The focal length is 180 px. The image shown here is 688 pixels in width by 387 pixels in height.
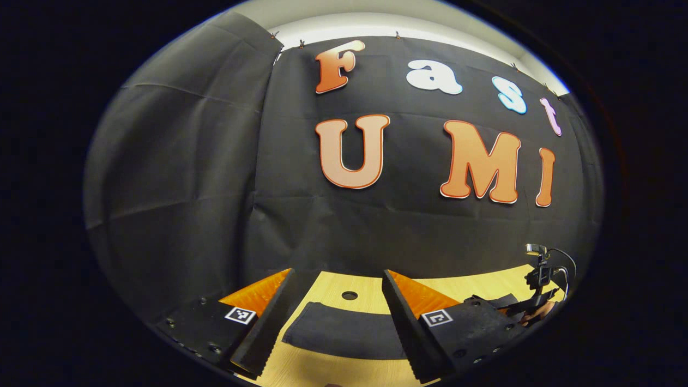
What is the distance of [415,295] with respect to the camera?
0.095 metres

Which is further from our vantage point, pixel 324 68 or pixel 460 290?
pixel 324 68

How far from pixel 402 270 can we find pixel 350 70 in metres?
1.096

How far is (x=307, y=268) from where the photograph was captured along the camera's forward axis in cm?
77.2

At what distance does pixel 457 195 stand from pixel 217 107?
1038 mm

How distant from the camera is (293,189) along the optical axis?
781mm

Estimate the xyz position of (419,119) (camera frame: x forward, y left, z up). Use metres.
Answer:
(0.602, -0.305, 0.342)

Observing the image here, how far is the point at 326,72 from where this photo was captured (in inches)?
27.99

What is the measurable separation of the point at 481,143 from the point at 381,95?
1.572ft

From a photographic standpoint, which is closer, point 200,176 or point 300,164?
point 200,176

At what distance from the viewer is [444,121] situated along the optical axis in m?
0.568

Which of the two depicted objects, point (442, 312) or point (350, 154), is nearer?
point (442, 312)

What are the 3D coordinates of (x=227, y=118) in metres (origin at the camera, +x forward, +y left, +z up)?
(0.536, 0.478, 0.358)

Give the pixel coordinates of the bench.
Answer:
[484, 278]

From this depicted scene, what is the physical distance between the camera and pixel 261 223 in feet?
2.522

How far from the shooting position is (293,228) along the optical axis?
791 millimetres

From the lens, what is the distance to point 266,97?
696mm

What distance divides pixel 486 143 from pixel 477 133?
0.199ft
